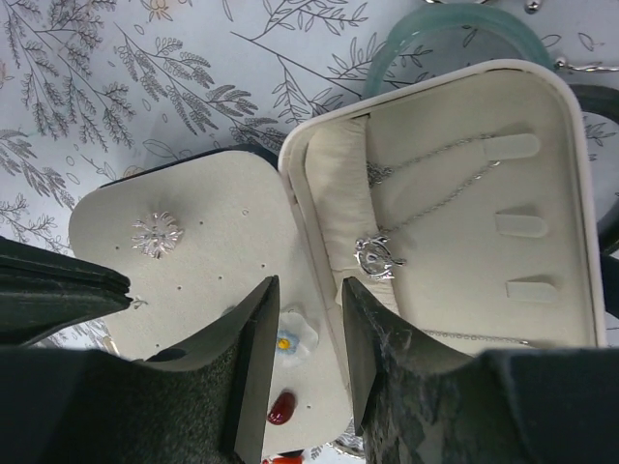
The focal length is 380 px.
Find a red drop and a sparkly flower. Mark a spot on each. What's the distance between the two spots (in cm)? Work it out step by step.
Red drop: pixel (282, 410), depth ≈ 18.3 cm
Sparkly flower: pixel (160, 236), depth ≈ 16.5 cm
Offset across the image ≈ 9.9 cm
Depth offset = 18.3 − 16.5 = 1.8 cm
Total distance = √(offset across the image² + depth offset²) = √(9.9² + 1.8²) = 10.1 cm
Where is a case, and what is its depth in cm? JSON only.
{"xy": [250, 222], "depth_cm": 16.5}
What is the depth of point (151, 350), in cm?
18.2
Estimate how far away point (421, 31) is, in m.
0.150
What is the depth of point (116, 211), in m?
0.167
